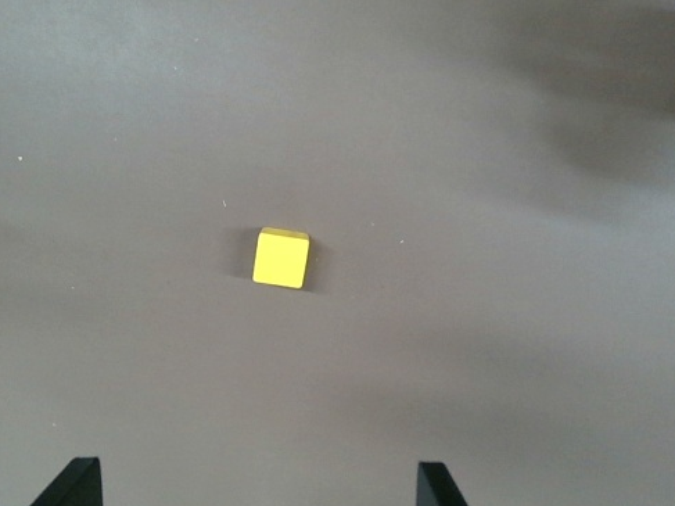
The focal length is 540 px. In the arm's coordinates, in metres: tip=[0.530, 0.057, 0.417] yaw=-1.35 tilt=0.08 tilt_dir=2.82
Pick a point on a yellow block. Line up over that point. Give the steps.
Yellow block: at (283, 250)
Spot straight below the gripper: (301, 270)
Error right in the picture ≈ -0.018 m
Error up in the picture ≈ 0.019 m
Picture right, in the arm's axes = (cos(yaw), sin(yaw)) = (cos(-1.35), sin(-1.35)) = (0.219, -0.976)
Picture up, in the arm's axes = (-sin(yaw), cos(yaw)) = (0.976, 0.219)
Move = error right * picture right + error up * picture up = -0.018 * (0.219, -0.976) + 0.019 * (0.976, 0.219) = (0.015, 0.022) m
New position = tip + move = (0.530, 0.057) + (0.015, 0.022) = (0.545, 0.079) m
Distance to move = sqrt(0.015^2 + 0.022^2) = 0.027 m
Already lined up (within 0.02 m)? 0.027 >= 0.02, so no
